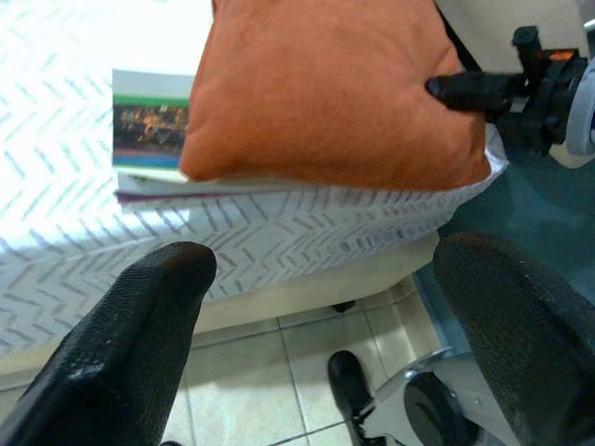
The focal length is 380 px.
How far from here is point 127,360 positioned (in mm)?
59

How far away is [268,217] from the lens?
0.336 meters

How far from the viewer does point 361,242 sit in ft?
1.480

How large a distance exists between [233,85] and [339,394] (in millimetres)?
602

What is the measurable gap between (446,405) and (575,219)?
10.88 inches

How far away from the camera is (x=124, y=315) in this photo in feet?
0.210

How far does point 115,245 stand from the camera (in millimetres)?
304

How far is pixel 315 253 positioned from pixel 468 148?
20.0 cm

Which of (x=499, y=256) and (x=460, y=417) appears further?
(x=460, y=417)

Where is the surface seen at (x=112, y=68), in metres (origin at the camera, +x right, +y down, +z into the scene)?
(-0.166, -0.136, 0.330)

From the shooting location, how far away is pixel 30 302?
334 mm

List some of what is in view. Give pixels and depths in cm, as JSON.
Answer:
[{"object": "book", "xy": [150, 136], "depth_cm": 30.6}, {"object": "pillow", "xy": [325, 87], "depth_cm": 25.4}]

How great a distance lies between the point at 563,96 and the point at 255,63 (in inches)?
8.27

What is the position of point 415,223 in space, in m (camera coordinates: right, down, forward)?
(0.140, 0.002, 0.460)

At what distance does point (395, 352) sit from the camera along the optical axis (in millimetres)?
770

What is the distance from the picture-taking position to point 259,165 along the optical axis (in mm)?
262

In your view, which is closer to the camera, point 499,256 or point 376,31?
point 499,256

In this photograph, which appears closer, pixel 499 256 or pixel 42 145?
pixel 499 256
